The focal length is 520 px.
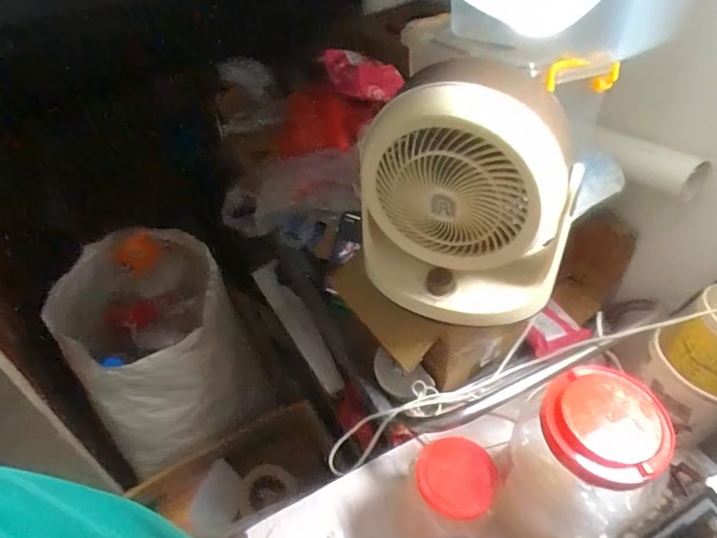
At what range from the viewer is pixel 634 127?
0.737 meters

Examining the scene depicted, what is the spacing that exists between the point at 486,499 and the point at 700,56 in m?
0.588

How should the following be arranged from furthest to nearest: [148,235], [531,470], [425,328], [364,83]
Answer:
[148,235] > [364,83] > [425,328] > [531,470]

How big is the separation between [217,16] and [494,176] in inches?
27.08

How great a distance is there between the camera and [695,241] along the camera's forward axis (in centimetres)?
80.5

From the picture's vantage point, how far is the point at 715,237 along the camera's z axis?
2.575 ft

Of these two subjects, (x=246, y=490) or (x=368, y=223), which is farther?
(x=246, y=490)

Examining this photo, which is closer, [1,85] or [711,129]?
[711,129]

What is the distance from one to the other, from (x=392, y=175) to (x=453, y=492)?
35.3 cm

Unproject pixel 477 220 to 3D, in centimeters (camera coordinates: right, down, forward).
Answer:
(12.7, -5.2, 54.7)

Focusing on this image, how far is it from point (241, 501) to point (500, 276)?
79.8 centimetres

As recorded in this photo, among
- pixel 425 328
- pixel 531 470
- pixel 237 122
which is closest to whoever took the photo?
pixel 531 470

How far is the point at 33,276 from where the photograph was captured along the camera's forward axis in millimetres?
866

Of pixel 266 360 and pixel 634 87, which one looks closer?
pixel 634 87

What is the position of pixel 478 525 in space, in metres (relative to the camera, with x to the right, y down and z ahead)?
(0.134, 0.287, 0.576)

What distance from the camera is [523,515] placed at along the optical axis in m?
0.585

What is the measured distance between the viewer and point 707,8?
1.919ft

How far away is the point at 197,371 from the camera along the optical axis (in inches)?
36.03

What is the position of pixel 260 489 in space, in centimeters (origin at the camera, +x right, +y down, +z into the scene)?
(-21.1, 47.3, 110.7)

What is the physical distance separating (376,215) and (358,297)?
1.088 feet

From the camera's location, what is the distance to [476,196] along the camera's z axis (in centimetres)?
53.4

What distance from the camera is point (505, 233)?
560mm

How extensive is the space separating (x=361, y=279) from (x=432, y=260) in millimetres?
290
